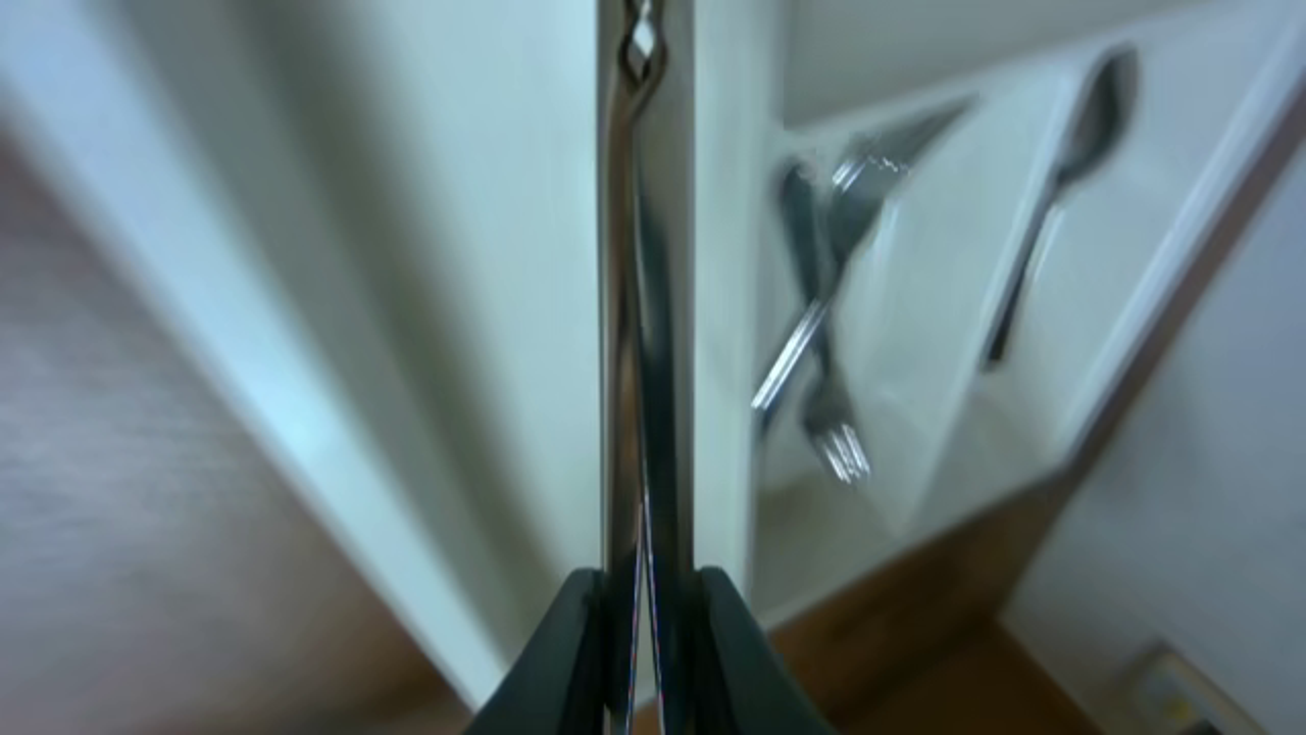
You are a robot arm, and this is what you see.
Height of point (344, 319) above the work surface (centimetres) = 0
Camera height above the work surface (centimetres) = 16
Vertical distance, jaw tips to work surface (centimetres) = 12
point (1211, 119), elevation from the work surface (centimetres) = 4
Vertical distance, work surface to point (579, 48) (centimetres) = 0
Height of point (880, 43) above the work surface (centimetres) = 3
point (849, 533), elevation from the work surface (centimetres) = 3
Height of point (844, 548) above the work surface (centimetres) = 4
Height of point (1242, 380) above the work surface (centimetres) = 4
